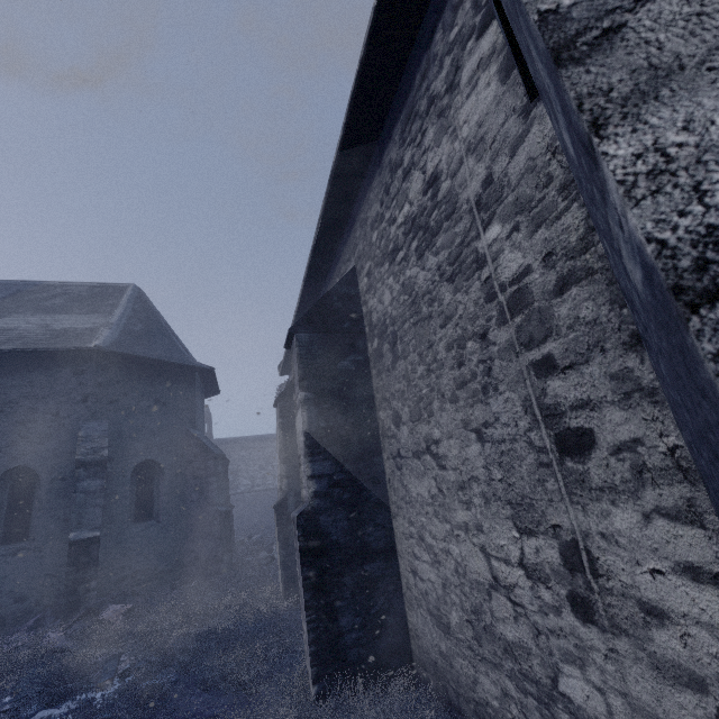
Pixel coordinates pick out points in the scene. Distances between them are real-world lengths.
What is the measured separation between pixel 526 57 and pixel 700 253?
3.71ft

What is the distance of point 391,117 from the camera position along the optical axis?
4.42 metres

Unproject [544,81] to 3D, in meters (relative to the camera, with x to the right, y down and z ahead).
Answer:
(0.49, -0.74, 0.96)

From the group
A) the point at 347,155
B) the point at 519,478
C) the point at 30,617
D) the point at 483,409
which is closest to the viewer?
the point at 519,478

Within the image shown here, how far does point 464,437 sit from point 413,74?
3.81 meters

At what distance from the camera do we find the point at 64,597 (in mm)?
8062

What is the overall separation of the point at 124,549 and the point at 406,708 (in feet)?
32.5

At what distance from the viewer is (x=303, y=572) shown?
430cm

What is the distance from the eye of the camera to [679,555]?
163 cm

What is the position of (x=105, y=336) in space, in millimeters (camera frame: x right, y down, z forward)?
(-8156, -738, 11523)

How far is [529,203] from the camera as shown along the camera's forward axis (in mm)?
2393

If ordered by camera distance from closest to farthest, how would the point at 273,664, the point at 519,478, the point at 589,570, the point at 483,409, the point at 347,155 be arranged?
the point at 589,570 < the point at 519,478 < the point at 483,409 < the point at 347,155 < the point at 273,664

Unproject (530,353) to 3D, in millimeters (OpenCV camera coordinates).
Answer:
(1155, -42, 2424)

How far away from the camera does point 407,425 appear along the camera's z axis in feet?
14.0

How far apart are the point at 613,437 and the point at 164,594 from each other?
11975 millimetres

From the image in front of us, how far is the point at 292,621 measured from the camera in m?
6.61

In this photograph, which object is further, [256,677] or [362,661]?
[256,677]

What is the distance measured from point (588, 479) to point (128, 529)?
40.4ft

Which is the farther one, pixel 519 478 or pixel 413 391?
pixel 413 391

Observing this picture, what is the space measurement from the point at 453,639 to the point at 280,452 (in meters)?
6.04

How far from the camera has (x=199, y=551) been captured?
11445 mm

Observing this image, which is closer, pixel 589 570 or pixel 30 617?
pixel 589 570

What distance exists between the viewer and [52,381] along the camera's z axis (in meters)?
10.4
